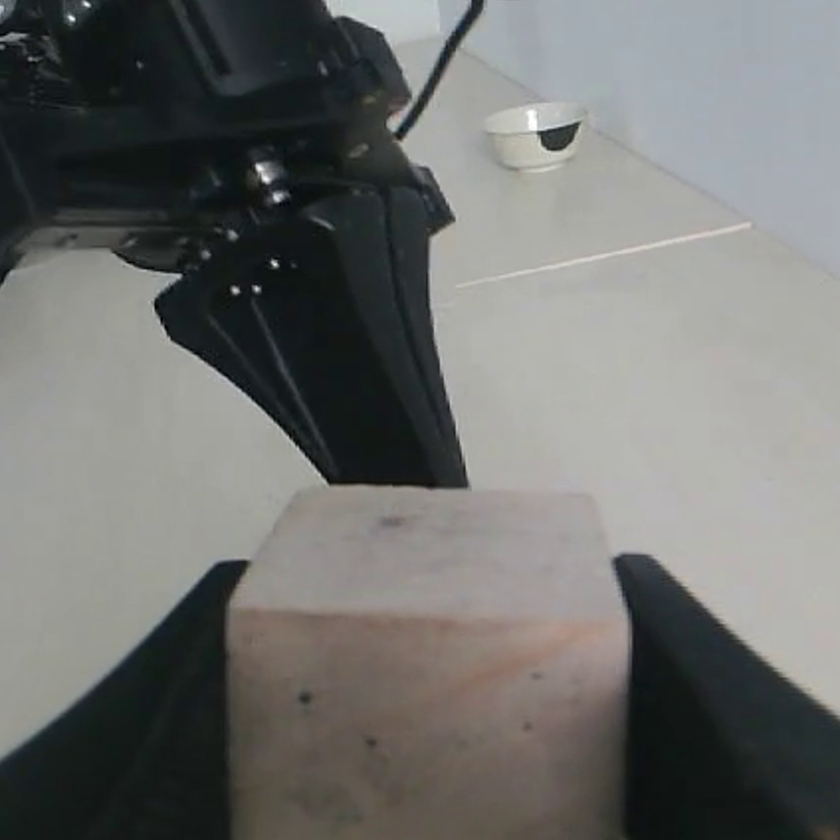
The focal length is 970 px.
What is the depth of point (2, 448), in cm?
69.4
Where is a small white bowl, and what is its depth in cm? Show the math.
Position in the image: (535, 131)
Edges: (492, 143), (578, 132)
Span in the image = sqrt((578 - 492)^2 + (143 - 132)^2) = 87 px
Real span: about 9.8 cm
Distance from the camera = focal length * real span / span in the image = 970 * 9.8 / 87 = 109.3 cm
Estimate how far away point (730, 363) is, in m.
0.645
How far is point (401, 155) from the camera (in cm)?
25.6
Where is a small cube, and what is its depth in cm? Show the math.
Position in the image: (420, 684)
Edges: (228, 678), (627, 678)
Span in the image = 627 - 228 = 399 px
Real span: about 3.7 cm
Distance from the camera = focal length * real span / span in the image = 970 * 3.7 / 399 = 9.0 cm
